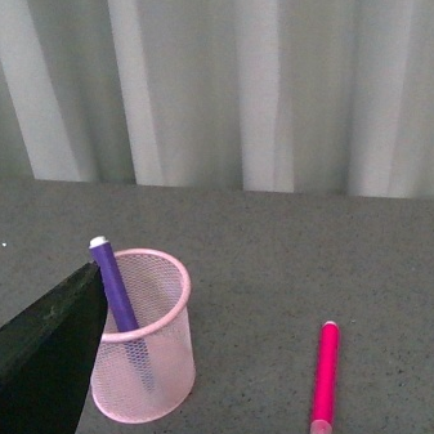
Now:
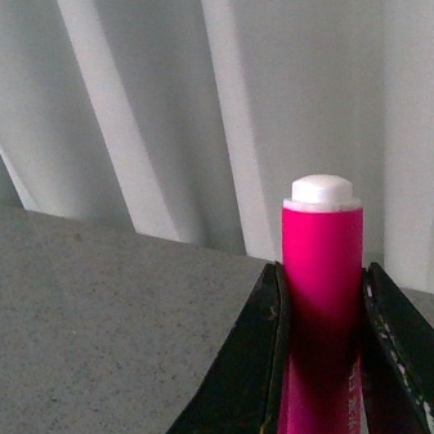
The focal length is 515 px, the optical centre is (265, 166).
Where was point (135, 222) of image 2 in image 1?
[36, 171]
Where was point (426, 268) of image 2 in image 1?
[272, 173]
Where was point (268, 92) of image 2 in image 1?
[157, 45]
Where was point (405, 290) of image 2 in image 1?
[257, 192]
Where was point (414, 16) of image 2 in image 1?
out of view
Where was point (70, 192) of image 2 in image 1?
out of view
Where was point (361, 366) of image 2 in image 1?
on the gripper
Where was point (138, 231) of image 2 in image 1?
[40, 178]
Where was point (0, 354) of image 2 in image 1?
out of view
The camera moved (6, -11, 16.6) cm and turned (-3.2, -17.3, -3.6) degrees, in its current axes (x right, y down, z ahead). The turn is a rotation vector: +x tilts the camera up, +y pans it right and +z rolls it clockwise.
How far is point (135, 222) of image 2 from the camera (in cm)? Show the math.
Match in image 1: (36, 171)
Lens distortion: small
Corrected for the turn = (36, 171) rotated by (3.2, 17.3, 3.6) degrees = (205, 134)
Disparity in y = 134 - 222 = -88 px
Pixels from centre = 134 - 166 = -32 px
Depth = (focal length * move down - pixels from centre * move ahead) / disparity = (515 * (-11) - (-32) * 16.6) / (-88) = (-5665 - (-531.2)) / (-88) = -5133.8 / (-88) = 58.3 cm
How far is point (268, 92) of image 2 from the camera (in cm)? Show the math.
Match in image 1: (157, 45)
Lens distortion: small
Corrected for the turn = (157, 45) rotated by (3.2, 17.3, 3.6) degrees = (322, 14)
Disparity in y = 14 - 92 = -78 px
Pixels from centre = 14 - 166 = -152 px
Depth = (focal length * move down - pixels from centre * move ahead) / disparity = (515 * (-11) - (-152) * 16.6) / (-78) = (-5665 - (-2523.2)) / (-78) = -3141.8 / (-78) = 40.3 cm
